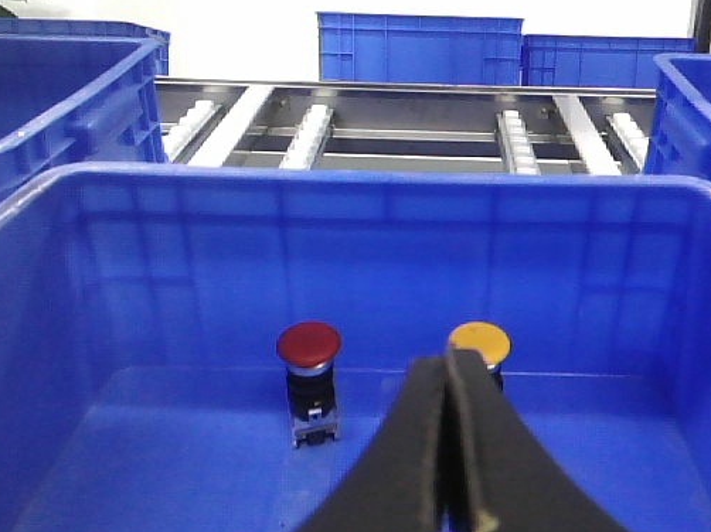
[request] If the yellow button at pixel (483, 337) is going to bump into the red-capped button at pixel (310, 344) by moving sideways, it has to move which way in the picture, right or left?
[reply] Left
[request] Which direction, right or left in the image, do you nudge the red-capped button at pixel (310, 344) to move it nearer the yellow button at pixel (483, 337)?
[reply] Right
